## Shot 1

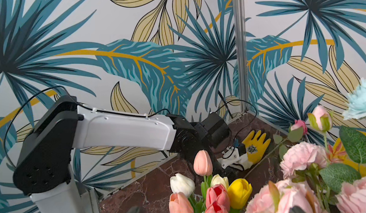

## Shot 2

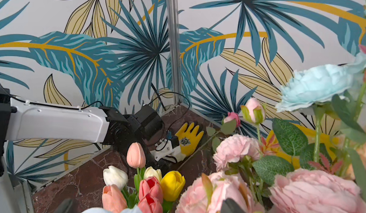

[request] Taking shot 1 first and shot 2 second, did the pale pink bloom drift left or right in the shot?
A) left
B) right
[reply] A
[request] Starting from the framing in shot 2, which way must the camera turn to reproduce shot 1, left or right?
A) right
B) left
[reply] B
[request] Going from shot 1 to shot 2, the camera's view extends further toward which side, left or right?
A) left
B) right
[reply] B
